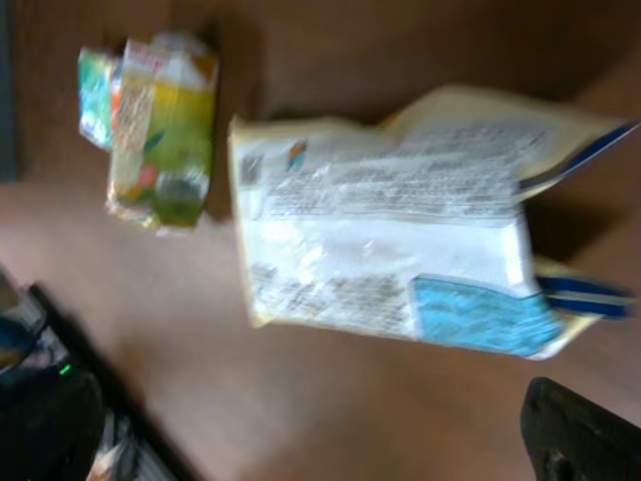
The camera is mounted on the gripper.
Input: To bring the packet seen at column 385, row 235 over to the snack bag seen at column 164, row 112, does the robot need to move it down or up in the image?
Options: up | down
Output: up
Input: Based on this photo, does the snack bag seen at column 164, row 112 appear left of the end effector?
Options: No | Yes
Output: Yes
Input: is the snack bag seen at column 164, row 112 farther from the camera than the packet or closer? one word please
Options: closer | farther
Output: farther
